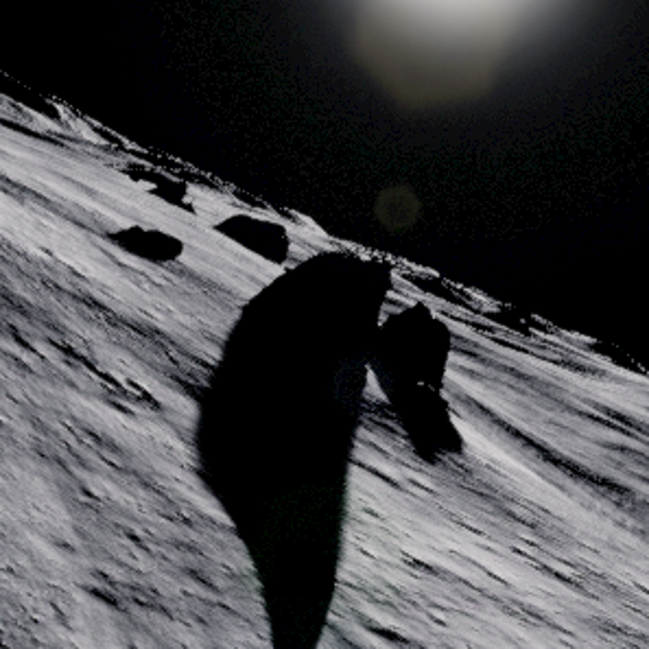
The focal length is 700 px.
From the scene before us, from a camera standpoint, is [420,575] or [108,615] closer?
[108,615]

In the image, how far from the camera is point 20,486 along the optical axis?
43.4 ft

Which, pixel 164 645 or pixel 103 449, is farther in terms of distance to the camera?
pixel 103 449

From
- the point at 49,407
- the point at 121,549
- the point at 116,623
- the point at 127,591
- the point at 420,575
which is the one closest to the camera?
the point at 116,623

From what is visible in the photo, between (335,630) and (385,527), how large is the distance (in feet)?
20.8

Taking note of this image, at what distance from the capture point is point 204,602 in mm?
12816

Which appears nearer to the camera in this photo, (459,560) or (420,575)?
(420,575)

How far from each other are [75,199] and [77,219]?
322 inches

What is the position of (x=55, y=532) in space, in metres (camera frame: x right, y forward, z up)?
(-4.51, 12.59, -3.50)

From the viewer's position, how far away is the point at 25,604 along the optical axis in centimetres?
1065

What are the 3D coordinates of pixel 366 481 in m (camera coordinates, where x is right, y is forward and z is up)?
(1.45, 23.02, -5.06)

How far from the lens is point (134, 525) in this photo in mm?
13920

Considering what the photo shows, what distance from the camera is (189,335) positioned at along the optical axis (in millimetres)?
28605

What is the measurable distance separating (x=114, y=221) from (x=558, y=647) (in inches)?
1483

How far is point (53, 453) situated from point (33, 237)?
16944mm

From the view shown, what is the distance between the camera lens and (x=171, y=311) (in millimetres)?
30623

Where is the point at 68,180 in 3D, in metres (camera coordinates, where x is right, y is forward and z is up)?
(-21.23, 60.31, 12.29)

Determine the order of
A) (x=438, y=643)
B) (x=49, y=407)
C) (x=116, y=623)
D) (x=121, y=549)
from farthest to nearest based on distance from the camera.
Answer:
(x=49, y=407)
(x=438, y=643)
(x=121, y=549)
(x=116, y=623)

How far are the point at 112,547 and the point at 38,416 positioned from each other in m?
4.28

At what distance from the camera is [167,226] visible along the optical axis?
6275 cm

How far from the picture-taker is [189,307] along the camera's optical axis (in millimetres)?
33129

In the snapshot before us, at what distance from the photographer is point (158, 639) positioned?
1147cm

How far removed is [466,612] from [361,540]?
10.3ft
